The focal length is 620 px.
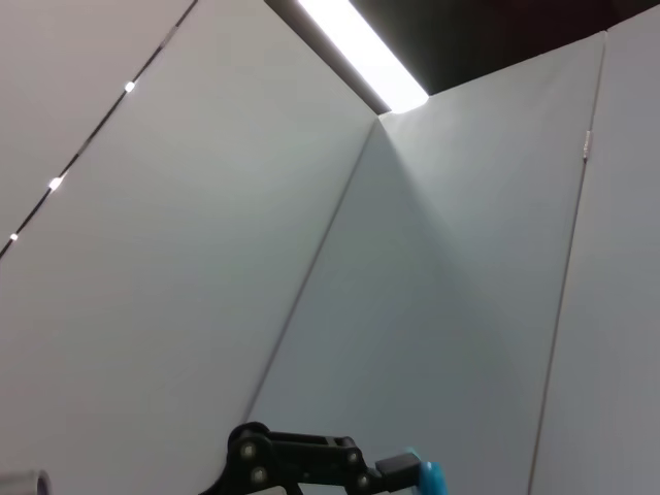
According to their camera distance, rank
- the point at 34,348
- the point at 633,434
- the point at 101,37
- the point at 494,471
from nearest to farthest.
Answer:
the point at 633,434, the point at 494,471, the point at 34,348, the point at 101,37

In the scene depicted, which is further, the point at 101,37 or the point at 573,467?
the point at 101,37

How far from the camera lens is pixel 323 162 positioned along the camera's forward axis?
1.00 metres

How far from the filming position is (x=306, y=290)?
0.93 meters

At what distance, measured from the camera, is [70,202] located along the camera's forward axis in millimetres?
736

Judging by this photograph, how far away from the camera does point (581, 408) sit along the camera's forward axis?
20.39 inches

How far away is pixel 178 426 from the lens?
30.14 inches

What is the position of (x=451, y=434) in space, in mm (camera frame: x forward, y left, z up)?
(594, -108, -176)

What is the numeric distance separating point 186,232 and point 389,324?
0.29 m

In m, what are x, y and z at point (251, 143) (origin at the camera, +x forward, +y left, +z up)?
(0.915, 0.126, 0.154)

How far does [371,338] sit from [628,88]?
1.342 ft

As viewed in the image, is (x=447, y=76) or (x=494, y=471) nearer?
(x=494, y=471)

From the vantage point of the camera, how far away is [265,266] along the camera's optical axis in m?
0.90

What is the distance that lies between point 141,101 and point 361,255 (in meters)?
0.36

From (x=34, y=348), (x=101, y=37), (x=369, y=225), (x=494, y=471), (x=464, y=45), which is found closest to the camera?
(x=494, y=471)

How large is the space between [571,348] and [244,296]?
17.89 inches

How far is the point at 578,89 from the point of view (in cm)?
76.5

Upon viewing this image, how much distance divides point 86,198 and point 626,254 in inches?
23.33

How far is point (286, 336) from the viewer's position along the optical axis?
2.931ft

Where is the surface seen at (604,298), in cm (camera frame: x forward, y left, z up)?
(56.4, -24.0, -4.4)

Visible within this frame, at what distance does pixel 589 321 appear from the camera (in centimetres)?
56.1

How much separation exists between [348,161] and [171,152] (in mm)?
317

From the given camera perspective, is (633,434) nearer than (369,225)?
Yes
